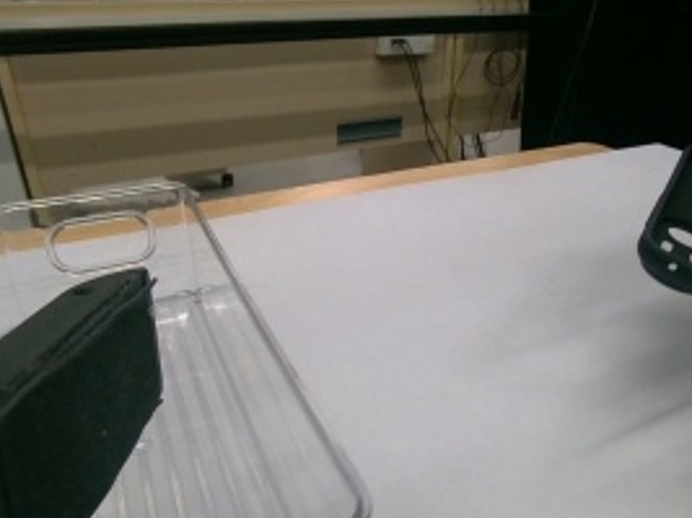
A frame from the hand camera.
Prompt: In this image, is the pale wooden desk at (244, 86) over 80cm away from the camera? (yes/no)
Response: Yes

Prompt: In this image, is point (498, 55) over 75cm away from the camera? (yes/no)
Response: Yes

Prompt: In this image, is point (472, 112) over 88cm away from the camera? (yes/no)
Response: Yes

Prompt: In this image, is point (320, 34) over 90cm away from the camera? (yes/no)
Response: Yes

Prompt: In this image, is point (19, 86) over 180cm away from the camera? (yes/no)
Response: No

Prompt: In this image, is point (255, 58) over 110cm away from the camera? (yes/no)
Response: Yes

